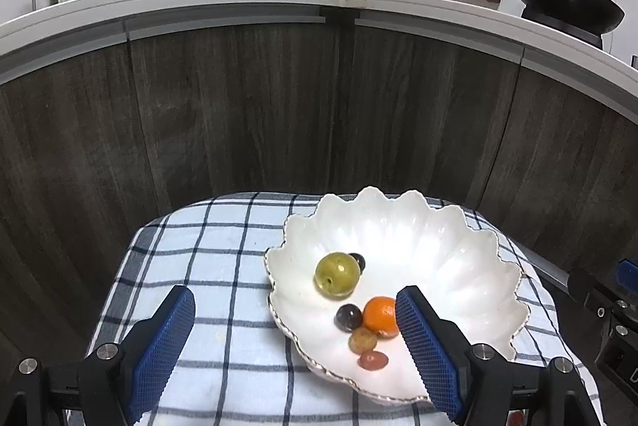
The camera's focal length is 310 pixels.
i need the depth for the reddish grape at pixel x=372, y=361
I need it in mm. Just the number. 256
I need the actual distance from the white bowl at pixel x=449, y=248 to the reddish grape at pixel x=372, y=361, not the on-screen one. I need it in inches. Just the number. 7.6
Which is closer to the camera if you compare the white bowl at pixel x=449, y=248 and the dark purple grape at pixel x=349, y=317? dark purple grape
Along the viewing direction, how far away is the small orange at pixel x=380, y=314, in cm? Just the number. 27.5
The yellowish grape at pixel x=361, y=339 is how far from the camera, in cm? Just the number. 27.0
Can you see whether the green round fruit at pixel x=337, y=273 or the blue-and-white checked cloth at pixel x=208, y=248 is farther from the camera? blue-and-white checked cloth
